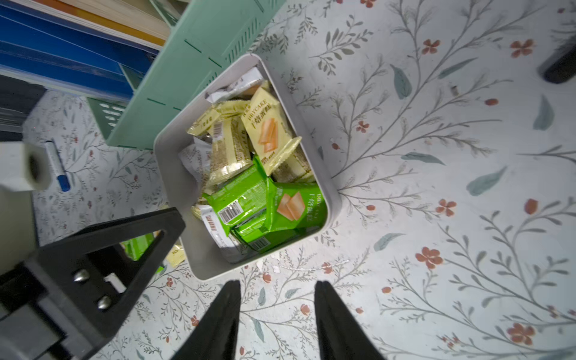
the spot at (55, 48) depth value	19.4 centimetres
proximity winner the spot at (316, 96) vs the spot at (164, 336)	The spot at (316, 96)
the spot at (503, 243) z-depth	17.0 centimetres
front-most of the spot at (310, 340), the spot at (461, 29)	The spot at (461, 29)
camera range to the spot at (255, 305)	27.1 centimetres
